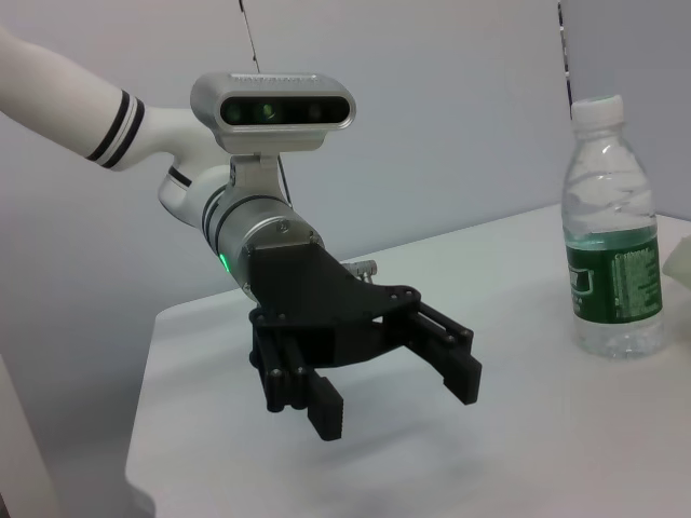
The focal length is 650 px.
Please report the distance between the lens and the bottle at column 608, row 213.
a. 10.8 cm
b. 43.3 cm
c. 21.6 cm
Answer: b. 43.3 cm
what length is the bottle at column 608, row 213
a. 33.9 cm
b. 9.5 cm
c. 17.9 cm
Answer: c. 17.9 cm
